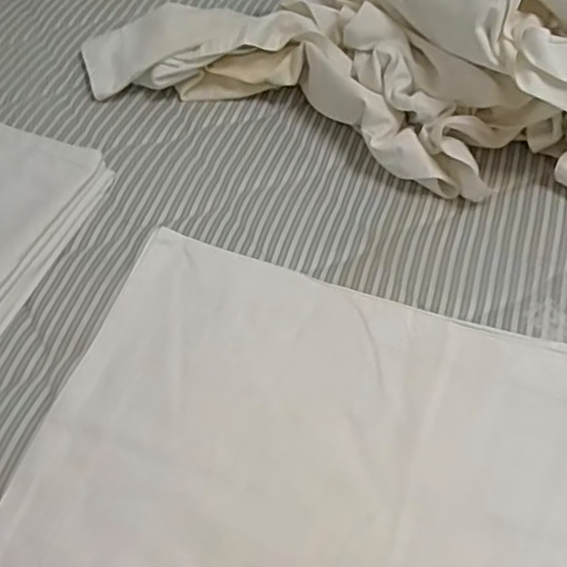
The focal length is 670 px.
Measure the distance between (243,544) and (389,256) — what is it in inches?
10.78

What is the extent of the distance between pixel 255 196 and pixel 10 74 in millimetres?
326

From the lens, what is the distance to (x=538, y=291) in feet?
1.884

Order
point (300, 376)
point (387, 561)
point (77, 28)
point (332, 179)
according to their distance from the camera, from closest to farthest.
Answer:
point (387, 561) → point (300, 376) → point (332, 179) → point (77, 28)

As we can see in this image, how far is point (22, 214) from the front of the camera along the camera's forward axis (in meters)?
0.587

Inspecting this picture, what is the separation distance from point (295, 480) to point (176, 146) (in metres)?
0.362

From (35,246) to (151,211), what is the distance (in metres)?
0.112

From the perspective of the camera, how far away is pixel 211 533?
0.475m

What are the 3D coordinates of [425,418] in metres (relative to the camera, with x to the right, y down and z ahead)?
(0.107, 0.101, 0.516)

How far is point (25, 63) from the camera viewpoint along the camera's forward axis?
738 millimetres

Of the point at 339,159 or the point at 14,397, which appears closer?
the point at 14,397

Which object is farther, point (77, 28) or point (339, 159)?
point (77, 28)

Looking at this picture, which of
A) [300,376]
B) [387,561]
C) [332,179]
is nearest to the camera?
[387,561]

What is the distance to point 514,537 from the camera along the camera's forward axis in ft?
1.555

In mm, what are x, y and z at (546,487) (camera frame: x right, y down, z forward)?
(186, 143, 490)

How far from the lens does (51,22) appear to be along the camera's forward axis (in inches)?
30.75

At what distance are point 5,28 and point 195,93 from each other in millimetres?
263

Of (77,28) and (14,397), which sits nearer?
(14,397)

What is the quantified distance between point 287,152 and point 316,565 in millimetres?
396

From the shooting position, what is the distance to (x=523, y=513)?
1.583 ft

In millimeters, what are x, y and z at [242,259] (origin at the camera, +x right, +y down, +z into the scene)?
(-37, -23, 605)

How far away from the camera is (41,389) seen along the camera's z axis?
545 millimetres

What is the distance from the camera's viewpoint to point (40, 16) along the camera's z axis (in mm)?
789
